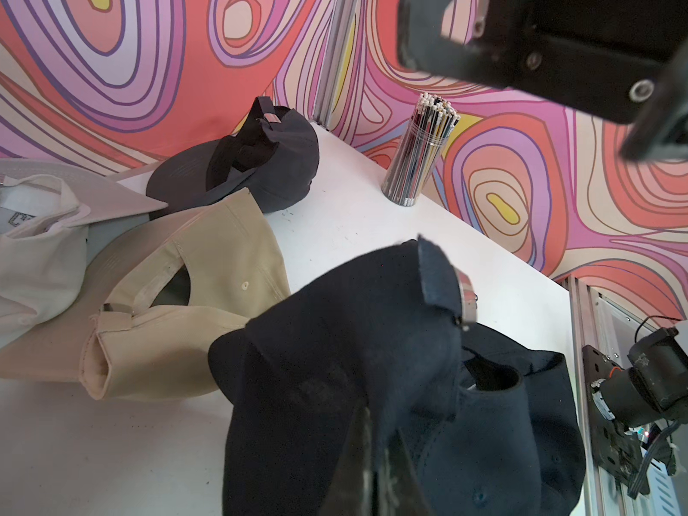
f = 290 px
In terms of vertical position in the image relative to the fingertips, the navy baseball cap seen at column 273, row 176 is further up.
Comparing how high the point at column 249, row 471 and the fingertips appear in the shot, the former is lower.
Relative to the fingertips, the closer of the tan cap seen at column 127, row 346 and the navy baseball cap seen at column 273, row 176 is the tan cap.
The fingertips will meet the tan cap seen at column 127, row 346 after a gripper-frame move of 152 mm to the left, 42 mm down and 74 mm forward.
